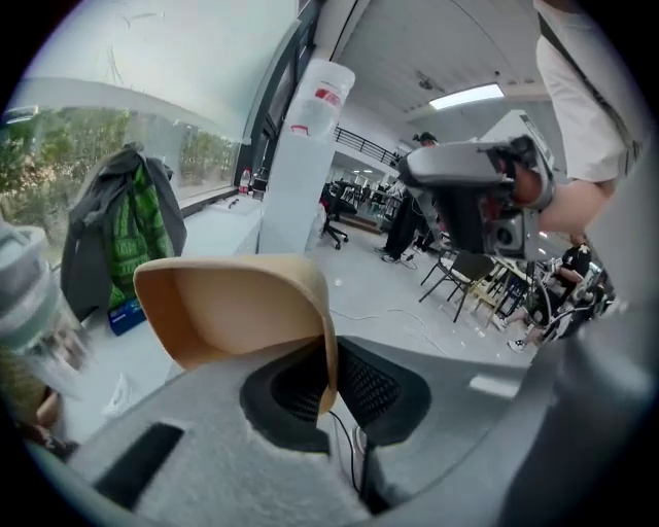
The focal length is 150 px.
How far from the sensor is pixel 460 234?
0.125 m

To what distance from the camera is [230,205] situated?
75.0 cm

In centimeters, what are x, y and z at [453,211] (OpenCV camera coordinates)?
(11.4, -4.5, 11.6)

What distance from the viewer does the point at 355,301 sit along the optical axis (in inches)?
42.17

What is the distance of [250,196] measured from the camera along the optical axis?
1118 millimetres

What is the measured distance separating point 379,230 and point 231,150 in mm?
3314

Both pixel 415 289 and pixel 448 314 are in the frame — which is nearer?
pixel 448 314

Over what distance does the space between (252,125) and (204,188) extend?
67.3cm

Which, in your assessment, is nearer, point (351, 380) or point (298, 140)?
point (351, 380)

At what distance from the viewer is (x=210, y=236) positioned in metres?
0.470

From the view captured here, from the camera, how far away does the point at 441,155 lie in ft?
0.278

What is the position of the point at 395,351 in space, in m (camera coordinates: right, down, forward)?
(0.037, 0.050, 0.075)

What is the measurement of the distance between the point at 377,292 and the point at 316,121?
4.118 ft

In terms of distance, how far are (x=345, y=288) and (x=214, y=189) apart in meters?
1.170

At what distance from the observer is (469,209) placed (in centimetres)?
10.8

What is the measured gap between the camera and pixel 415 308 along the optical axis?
1208 millimetres

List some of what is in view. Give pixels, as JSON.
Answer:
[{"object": "upturned water jug", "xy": [321, 98]}]

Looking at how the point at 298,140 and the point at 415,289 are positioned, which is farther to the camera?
the point at 415,289
